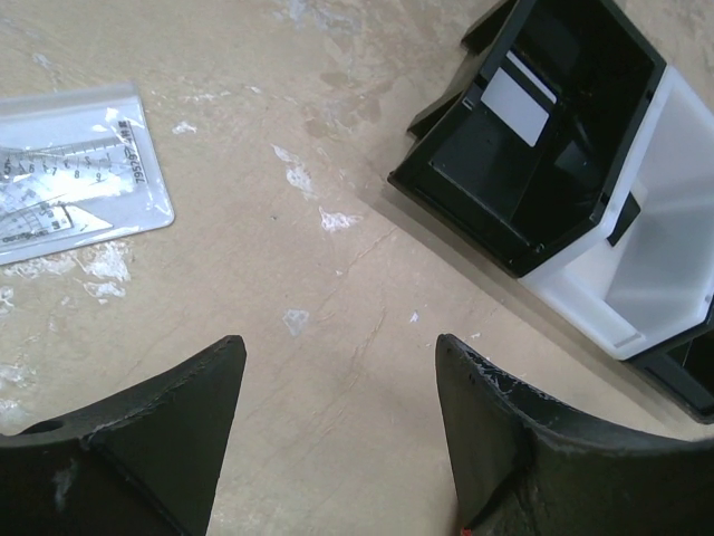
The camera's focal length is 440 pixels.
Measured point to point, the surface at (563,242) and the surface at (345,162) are 15.4 centimeters apart.
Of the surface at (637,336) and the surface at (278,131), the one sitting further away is the surface at (637,336).
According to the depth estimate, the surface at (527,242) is 29.0 centimeters from the camera.
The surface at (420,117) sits 29.6 centimeters from the camera.
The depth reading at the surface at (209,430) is 11.1 centimeters.
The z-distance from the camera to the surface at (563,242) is 28.3 centimeters.
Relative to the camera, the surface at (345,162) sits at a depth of 29.2 centimeters.
